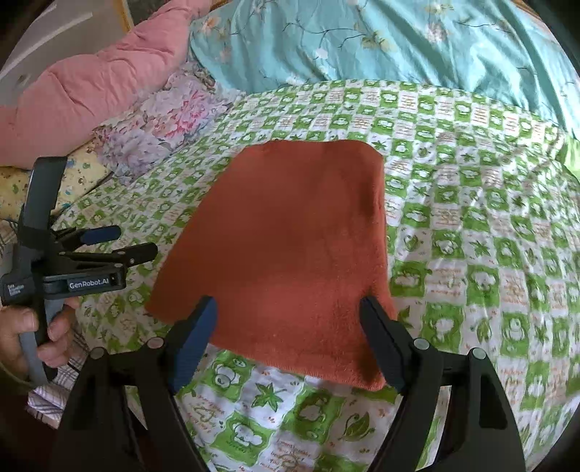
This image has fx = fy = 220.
Prompt: Depth reading at the green-checked bedsheet at column 471, row 225 (mm)? A rough figure will do.
Response: ~195 millimeters

Prompt: Depth reading at point column 313, row 328 (mm)? A rough figure will do.
Response: ~157 millimeters

Prompt: Depth reading at point column 361, row 173 (mm)? A rough figure will do.
Response: ~234 millimeters

Prompt: Depth reading at point column 303, row 184 (mm)? A rough figure will do.
Response: ~254 millimeters

Prompt: Depth reading at point column 405, row 188 (mm)? A rough figure will do.
Response: ~274 millimeters

Prompt: Depth reading at point column 129, row 330 (mm)? A rough figure will do.
Response: ~206 millimeters

Prompt: Which of point column 282, row 66 and point column 362, row 65 is at the greater distance from the camera?
Response: point column 282, row 66

